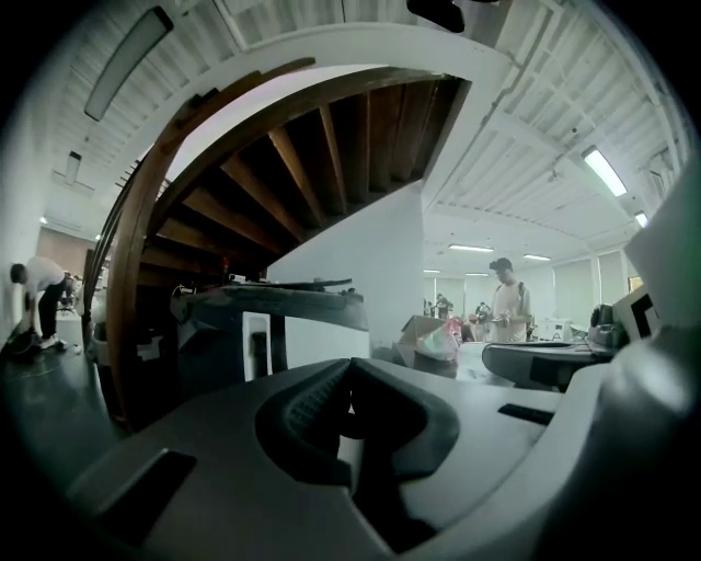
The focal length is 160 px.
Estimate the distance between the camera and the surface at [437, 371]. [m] The camera is 0.460 m from the surface at [437, 371].
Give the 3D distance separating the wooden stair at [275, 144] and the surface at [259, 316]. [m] Best guess: 0.836 m.
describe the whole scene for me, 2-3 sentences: A fisheye view of a bright indoor workspace with a white ribbed ceiling and strip lights, and a curved wooden staircase seen from below. One person in a cap stands on the right near a cardboard box and a pinkish plastic bag, and another is bent over at the far left. Dark gripper fingers are in the foreground.
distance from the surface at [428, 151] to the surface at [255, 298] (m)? Looks like 2.022 m.
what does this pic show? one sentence A wide-angle gripper camera view of an indoor workspace with a curved wooden staircase overhead, two people in the background and dark gripper fingers up front.
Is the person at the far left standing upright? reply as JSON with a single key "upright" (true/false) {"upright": false}
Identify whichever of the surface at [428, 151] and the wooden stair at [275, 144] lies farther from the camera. The surface at [428, 151] is the farther one.
